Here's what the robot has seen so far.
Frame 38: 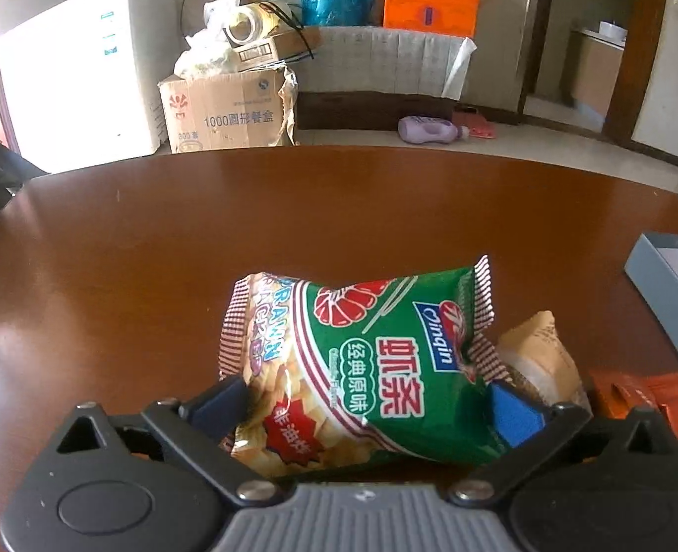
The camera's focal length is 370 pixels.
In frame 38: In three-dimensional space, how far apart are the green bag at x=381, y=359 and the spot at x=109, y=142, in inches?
roughly 74.0 inches
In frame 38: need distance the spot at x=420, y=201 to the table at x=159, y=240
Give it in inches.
roughly 9.2 inches
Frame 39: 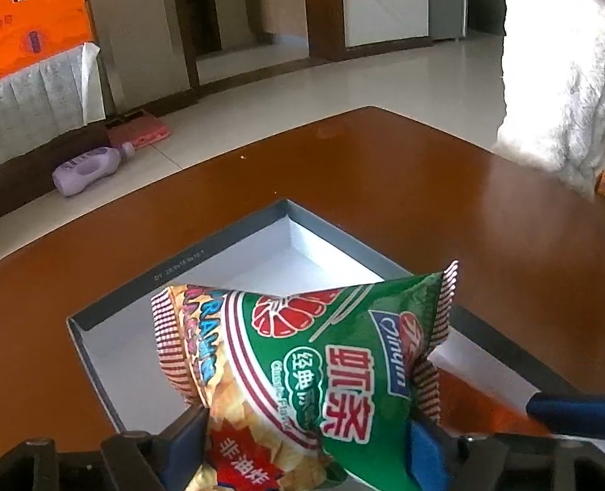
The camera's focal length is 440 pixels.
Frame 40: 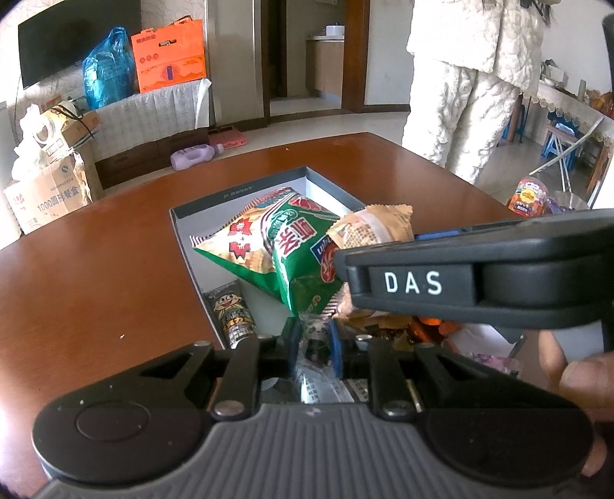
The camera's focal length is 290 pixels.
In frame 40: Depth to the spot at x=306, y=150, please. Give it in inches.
roughly 19.7 inches
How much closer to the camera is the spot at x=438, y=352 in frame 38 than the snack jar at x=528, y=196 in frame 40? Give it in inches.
27.5 inches
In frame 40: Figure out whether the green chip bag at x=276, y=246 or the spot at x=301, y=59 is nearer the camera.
the green chip bag at x=276, y=246
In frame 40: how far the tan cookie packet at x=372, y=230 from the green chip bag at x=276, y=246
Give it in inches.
roughly 2.2 inches
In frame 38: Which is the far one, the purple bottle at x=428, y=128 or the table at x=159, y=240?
the purple bottle
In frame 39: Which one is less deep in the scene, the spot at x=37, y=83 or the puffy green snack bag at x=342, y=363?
the puffy green snack bag at x=342, y=363
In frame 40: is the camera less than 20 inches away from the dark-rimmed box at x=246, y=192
yes
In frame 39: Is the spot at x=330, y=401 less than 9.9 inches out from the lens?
yes
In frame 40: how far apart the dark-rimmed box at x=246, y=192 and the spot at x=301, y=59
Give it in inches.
roughly 144.6 inches
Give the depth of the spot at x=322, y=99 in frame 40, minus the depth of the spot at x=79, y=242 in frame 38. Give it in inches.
109.6 inches
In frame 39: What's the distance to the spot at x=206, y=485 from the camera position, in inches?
roughly 4.3 inches
